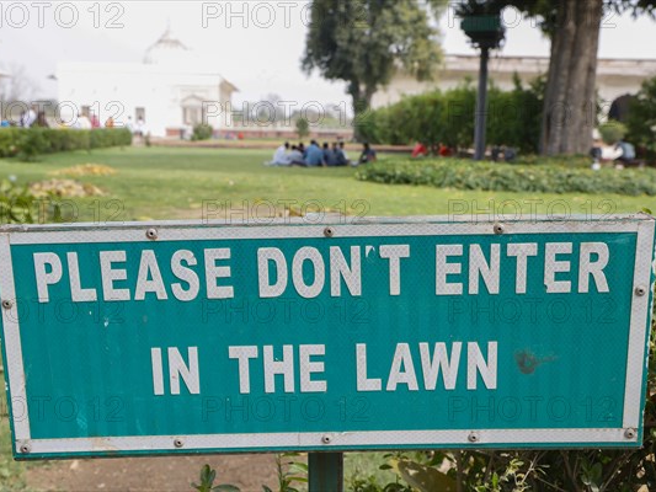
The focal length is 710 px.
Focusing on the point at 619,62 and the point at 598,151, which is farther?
the point at 619,62

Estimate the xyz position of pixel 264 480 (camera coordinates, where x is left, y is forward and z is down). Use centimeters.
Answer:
(24, 268, 89)

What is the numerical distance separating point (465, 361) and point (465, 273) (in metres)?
0.15

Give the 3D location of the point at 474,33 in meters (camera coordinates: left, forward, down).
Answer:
(-2.80, 13.52, -4.06)

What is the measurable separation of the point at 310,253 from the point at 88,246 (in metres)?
0.36

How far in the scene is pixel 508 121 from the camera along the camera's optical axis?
18726 millimetres

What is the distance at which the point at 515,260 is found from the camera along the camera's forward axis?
115cm

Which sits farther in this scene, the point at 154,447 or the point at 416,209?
the point at 416,209

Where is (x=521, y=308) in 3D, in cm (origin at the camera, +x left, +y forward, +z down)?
(-32, 117, 10)

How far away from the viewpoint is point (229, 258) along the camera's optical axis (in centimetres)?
115

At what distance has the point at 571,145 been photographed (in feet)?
48.6

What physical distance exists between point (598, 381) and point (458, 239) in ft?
1.13

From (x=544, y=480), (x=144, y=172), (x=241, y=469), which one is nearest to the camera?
(x=544, y=480)

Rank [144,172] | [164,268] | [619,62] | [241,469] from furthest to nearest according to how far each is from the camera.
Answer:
1. [619,62]
2. [144,172]
3. [241,469]
4. [164,268]

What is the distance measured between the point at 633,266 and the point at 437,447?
0.44 meters

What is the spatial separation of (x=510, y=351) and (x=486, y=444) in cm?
17

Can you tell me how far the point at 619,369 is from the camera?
1190mm

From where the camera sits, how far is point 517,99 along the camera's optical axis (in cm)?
1892

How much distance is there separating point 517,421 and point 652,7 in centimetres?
1598

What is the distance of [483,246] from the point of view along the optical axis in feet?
3.77

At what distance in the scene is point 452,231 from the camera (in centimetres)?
115

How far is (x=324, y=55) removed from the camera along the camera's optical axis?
39.1 metres

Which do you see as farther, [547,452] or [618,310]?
[547,452]
